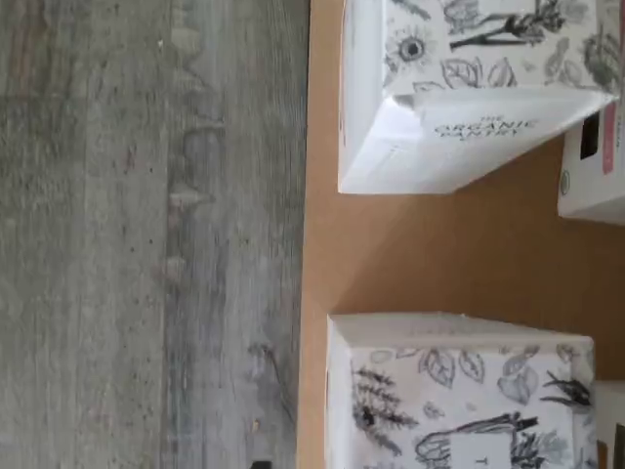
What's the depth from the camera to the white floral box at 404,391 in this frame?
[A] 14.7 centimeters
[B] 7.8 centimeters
[A]

